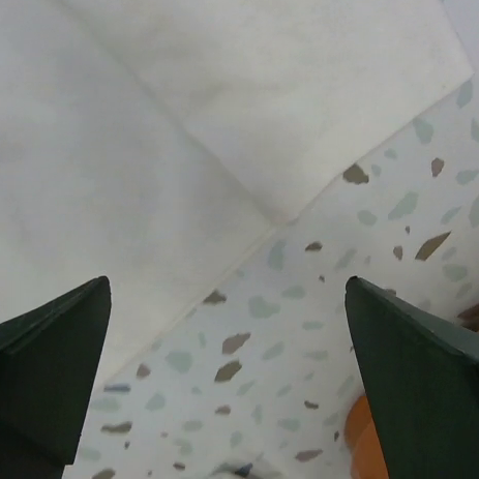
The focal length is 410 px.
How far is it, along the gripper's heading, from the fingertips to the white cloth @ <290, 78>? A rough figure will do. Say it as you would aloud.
Eleven centimetres

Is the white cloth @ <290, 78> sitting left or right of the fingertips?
Right

